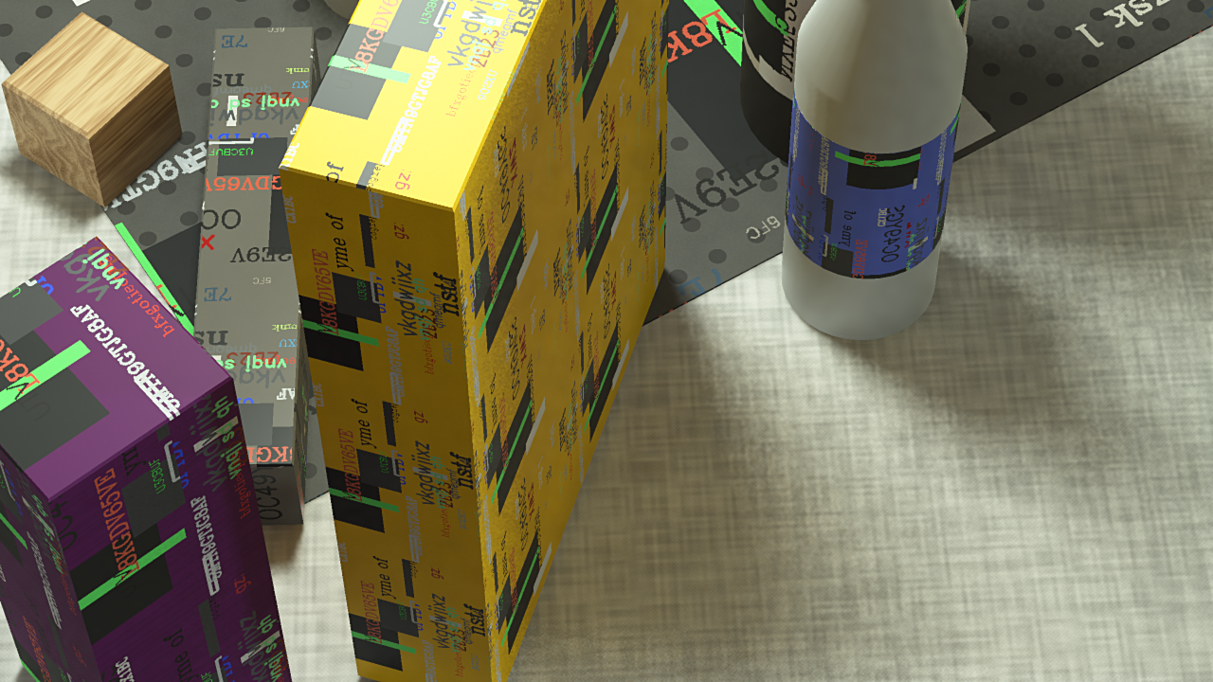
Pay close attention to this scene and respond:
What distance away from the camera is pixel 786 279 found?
115.7cm

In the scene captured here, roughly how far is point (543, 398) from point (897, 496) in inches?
6.81

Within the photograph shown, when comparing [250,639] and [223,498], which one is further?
[250,639]

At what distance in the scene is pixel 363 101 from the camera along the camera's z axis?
2.764ft

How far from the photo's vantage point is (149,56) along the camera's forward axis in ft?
3.859

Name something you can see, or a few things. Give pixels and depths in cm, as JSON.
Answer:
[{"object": "block", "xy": [93, 109], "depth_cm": 116.1}]

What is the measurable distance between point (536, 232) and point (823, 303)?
0.771 ft

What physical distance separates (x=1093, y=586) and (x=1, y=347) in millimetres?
412

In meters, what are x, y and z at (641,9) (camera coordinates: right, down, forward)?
(0.012, -0.111, 1.001)

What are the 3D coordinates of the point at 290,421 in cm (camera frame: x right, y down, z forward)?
(-11.4, 2.9, 108.3)

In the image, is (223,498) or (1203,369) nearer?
(223,498)

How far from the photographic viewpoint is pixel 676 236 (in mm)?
1182

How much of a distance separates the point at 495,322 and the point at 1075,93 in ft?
1.313

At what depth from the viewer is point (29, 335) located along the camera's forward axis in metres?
0.916

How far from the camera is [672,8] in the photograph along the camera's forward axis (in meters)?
1.250

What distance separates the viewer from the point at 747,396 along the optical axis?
44.86 inches

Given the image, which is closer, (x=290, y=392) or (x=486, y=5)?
(x=486, y=5)

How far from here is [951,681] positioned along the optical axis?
3.506 ft
